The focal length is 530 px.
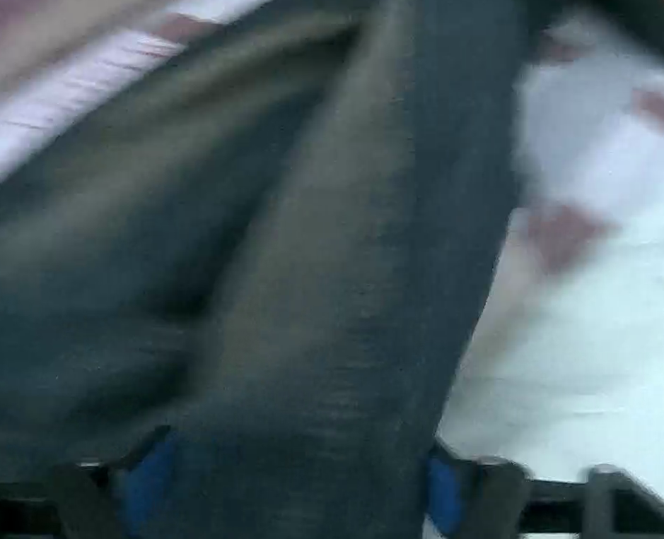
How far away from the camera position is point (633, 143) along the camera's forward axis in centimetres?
35.0

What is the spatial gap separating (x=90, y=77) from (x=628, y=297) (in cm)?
44.1

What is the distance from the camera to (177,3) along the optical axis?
19.08 inches

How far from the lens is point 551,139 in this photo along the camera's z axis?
350mm

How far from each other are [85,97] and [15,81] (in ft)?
0.353

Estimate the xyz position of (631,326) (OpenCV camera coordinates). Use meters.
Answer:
(0.159, 0.026, 0.249)

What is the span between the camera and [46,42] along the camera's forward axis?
43.0 cm

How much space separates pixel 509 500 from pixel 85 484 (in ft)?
0.252

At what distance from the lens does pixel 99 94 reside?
0.397m

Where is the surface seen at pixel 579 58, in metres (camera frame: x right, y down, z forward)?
(0.222, -0.191, 0.415)

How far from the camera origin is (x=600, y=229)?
297 mm

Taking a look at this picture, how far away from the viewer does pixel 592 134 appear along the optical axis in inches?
13.95

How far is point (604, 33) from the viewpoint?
1.451 feet

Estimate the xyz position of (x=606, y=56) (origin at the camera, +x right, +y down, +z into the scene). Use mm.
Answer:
(255, -201, 420)

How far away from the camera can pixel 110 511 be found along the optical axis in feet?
0.249
